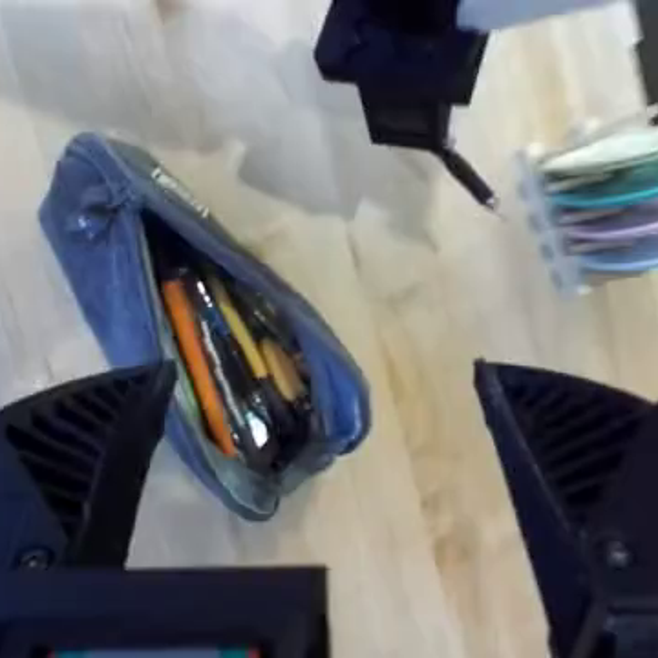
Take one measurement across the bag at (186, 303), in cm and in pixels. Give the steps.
Actual size ≈ 23.4 cm
Edge pixels: (66, 148), (318, 473)
Size in the image = √((318 - 66)² + (473 - 148)²) = 411 px
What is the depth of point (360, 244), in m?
0.471
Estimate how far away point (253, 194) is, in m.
0.441
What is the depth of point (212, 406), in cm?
39.4
